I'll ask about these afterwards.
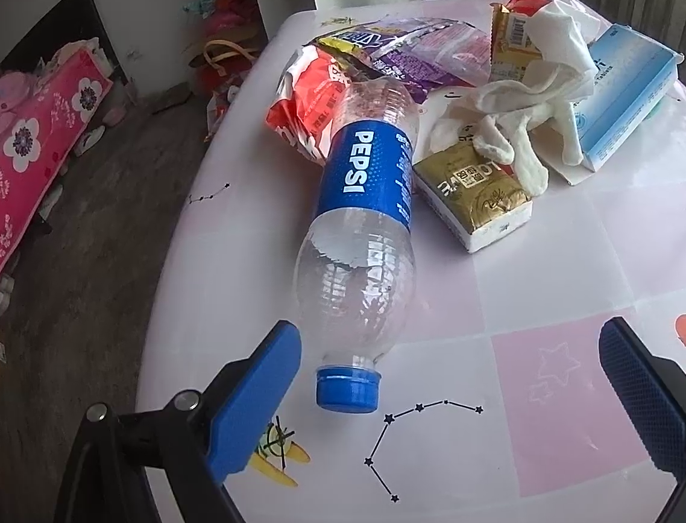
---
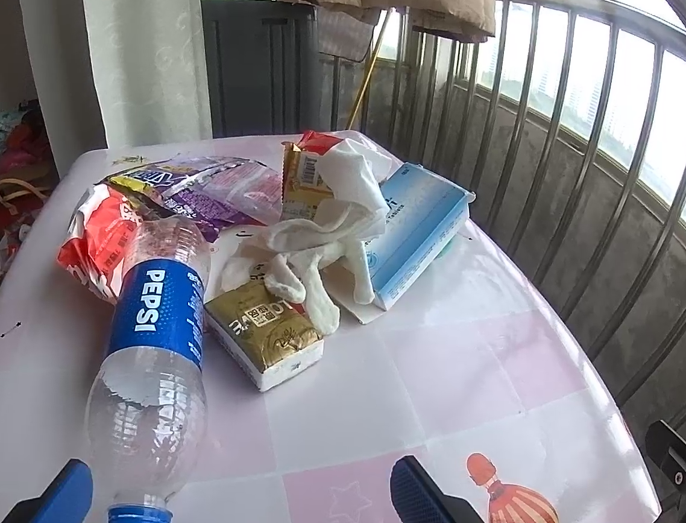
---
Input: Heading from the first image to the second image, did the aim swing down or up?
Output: up
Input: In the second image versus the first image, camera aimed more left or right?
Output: right
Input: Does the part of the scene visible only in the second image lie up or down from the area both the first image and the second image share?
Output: up
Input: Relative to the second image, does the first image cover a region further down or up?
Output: down
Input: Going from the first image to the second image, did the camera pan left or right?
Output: right
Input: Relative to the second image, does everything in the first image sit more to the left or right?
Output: right
